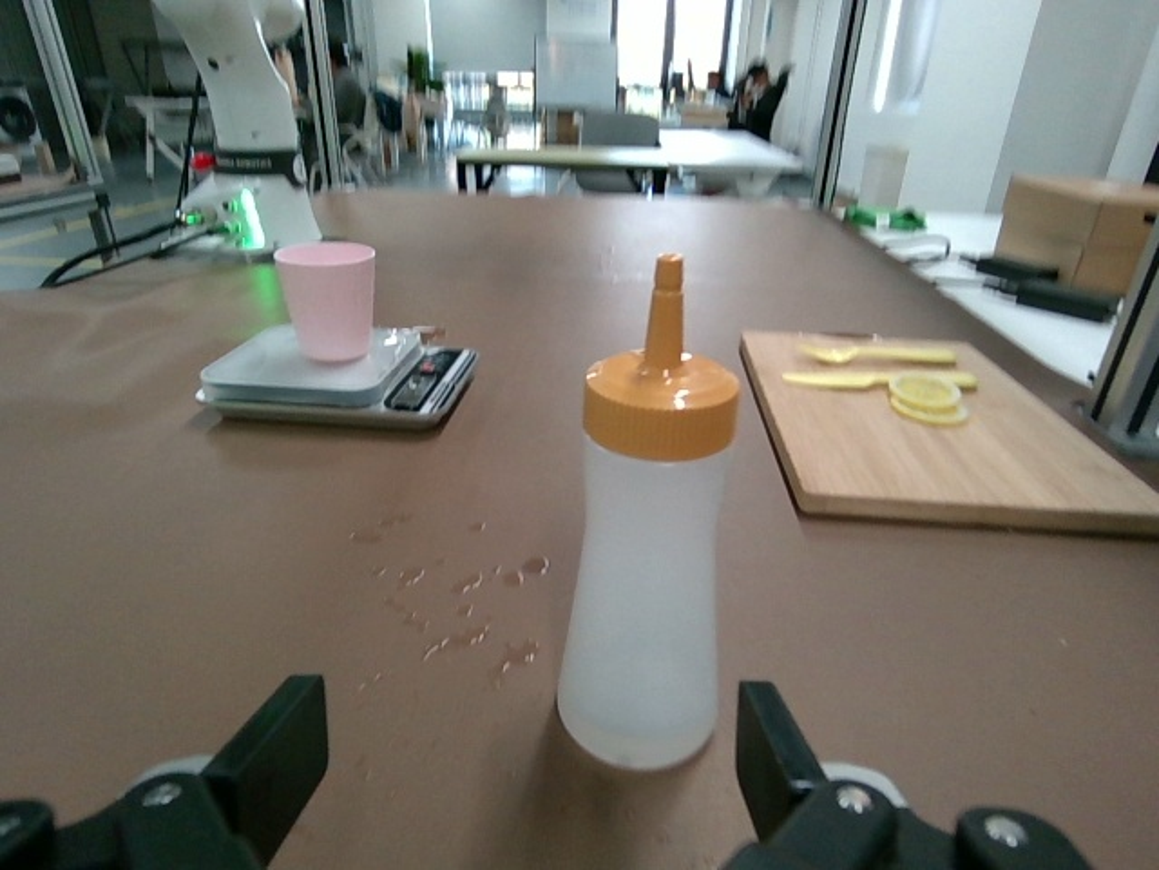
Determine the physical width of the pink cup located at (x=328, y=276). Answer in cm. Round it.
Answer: 6 centimetres
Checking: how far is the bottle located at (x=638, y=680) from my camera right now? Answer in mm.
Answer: 267 millimetres
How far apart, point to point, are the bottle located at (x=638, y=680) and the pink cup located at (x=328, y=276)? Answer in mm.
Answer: 400 millimetres
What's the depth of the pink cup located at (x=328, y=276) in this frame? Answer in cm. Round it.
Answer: 53 centimetres
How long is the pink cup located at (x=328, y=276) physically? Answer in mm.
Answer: 104 millimetres
